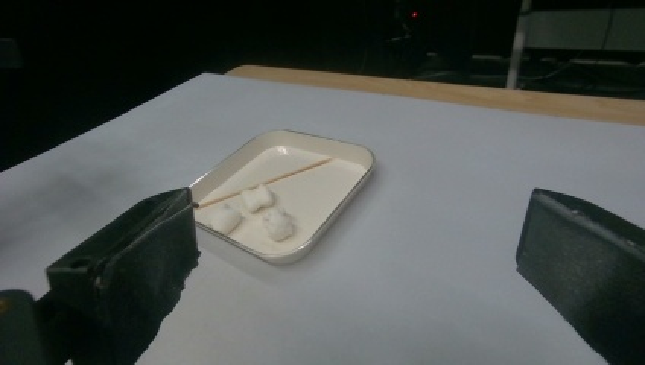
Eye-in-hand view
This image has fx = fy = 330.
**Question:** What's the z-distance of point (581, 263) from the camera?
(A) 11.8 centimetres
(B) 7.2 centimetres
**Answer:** (B) 7.2 centimetres

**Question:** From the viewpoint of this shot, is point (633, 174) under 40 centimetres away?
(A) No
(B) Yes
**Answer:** (B) Yes

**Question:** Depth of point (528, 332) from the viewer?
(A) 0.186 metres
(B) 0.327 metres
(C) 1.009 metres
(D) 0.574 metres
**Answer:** (A) 0.186 metres

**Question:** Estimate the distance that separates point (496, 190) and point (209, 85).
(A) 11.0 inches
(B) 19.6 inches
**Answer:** (B) 19.6 inches

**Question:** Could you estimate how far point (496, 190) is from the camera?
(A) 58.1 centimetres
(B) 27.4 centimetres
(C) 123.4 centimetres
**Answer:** (B) 27.4 centimetres

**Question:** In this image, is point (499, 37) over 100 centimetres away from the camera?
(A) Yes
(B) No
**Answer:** (A) Yes

